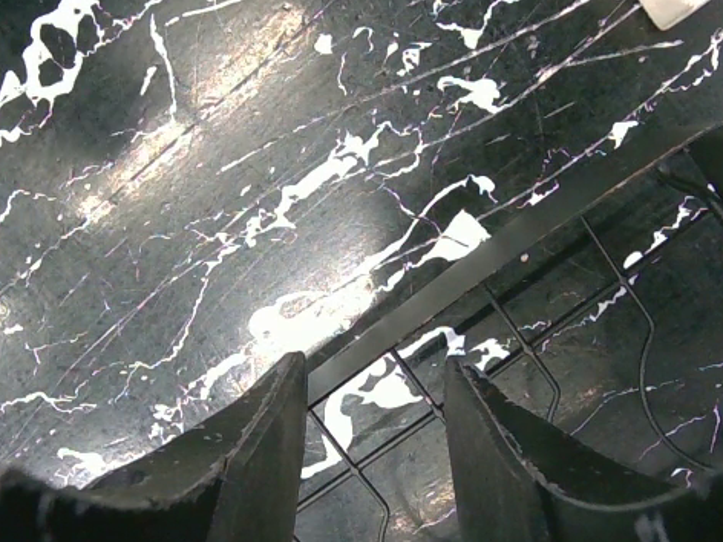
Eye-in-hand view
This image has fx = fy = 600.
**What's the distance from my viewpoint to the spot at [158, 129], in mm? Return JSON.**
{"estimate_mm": 219}

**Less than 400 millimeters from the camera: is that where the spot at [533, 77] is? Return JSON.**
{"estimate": true}

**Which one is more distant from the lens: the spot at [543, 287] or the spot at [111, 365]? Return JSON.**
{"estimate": "spot at [111, 365]"}

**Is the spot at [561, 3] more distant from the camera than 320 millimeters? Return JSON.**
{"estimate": false}

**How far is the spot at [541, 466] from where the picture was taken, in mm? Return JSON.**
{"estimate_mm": 78}

